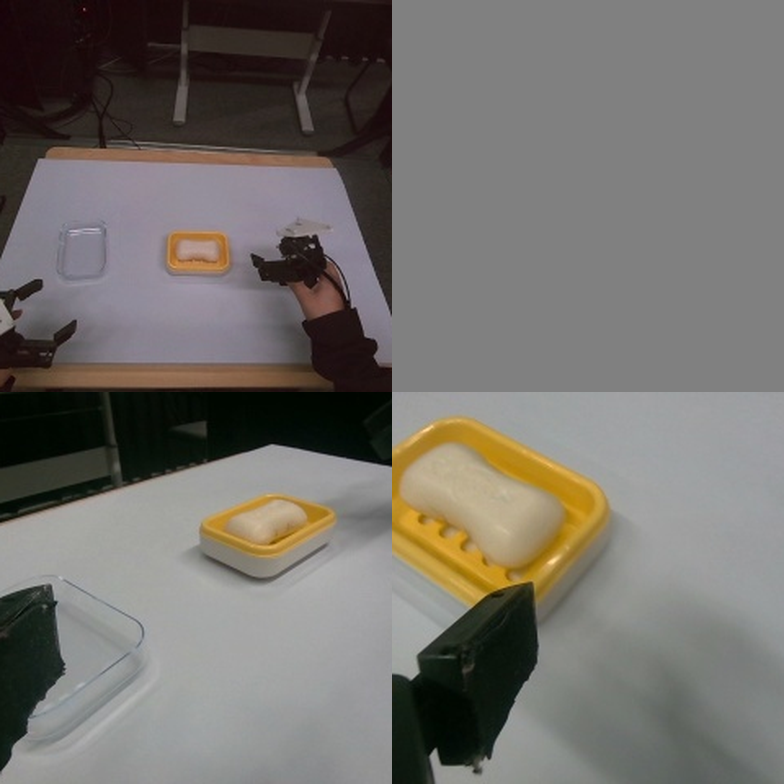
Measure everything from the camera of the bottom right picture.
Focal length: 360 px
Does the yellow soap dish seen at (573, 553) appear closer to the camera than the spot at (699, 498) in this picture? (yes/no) Yes.
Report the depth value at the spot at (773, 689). About 0.176m.
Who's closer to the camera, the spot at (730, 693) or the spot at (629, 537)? The spot at (730, 693).
